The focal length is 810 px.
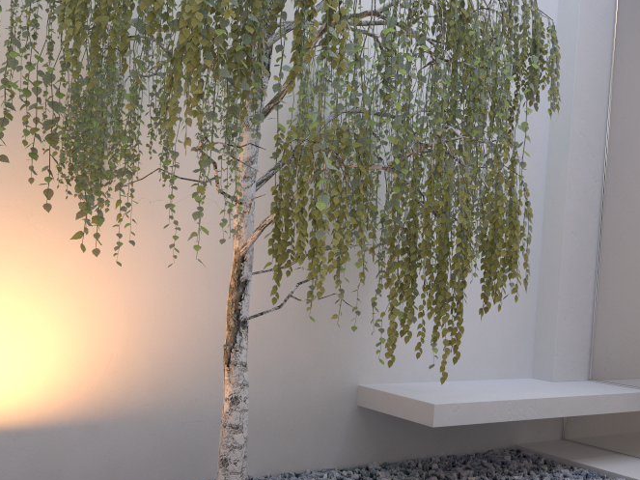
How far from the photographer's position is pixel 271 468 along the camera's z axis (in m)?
3.89

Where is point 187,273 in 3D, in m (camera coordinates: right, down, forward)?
(-0.56, 0.15, 3.74)

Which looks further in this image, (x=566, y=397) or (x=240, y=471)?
(x=566, y=397)

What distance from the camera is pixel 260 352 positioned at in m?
3.88

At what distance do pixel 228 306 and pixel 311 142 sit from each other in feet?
3.27

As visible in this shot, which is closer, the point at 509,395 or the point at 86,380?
the point at 86,380

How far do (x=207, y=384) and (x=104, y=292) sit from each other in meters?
0.60

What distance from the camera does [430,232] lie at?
2.50 meters

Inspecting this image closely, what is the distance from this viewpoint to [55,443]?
138 inches

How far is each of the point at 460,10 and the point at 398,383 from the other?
2.06 meters

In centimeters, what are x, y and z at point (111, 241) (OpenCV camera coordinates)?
(-84, 2, 361)

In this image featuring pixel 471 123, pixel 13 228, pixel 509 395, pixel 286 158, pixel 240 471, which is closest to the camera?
pixel 286 158

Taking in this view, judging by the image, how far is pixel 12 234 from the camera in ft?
11.3

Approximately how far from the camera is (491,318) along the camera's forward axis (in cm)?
449

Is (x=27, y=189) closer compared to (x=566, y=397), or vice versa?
(x=27, y=189)

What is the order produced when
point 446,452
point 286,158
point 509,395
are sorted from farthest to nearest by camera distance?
1. point 446,452
2. point 509,395
3. point 286,158

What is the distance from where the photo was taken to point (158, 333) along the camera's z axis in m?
3.68

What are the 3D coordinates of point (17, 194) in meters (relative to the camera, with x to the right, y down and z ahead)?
(-1.14, -0.16, 3.46)

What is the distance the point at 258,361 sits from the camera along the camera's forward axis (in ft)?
12.7

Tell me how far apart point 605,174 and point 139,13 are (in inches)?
122

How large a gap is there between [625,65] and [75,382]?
3.31 meters

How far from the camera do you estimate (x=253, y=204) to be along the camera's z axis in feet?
10.7

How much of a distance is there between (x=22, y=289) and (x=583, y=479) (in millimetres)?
2663
